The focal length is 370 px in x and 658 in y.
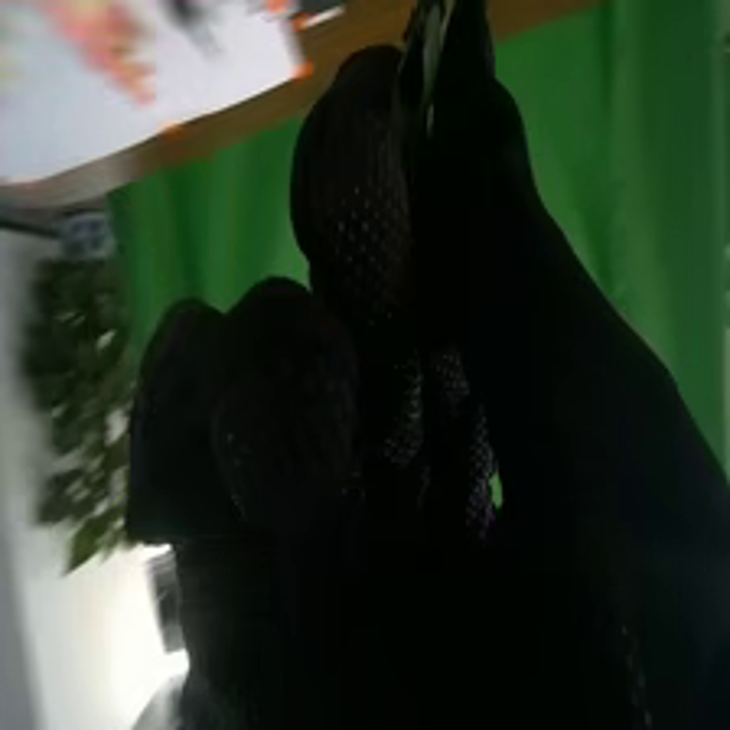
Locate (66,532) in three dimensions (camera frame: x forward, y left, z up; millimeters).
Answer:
(2536, 2098, -666)

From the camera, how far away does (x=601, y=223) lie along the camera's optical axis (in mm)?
1173

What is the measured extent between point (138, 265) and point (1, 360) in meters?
1.863

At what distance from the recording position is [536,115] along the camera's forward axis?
1.152 metres

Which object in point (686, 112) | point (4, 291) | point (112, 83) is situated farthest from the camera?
point (4, 291)

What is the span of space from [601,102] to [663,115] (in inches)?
6.73

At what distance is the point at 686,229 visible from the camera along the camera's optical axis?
1.120 m

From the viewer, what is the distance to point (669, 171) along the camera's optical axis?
1.107m

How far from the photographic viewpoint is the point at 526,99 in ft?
3.759

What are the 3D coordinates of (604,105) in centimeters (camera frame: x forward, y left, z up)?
(112.1, -72.4, 44.4)

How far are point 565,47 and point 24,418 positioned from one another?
3.193m

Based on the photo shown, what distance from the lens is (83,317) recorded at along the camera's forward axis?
263.7 cm

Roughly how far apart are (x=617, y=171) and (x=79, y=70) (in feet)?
4.380

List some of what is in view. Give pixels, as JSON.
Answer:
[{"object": "slim greenish sprig", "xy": [431, 60]}]

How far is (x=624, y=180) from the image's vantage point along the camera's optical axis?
1139 millimetres

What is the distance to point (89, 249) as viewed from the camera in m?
2.647

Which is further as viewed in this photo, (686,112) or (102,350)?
(102,350)

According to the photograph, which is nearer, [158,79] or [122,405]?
[158,79]
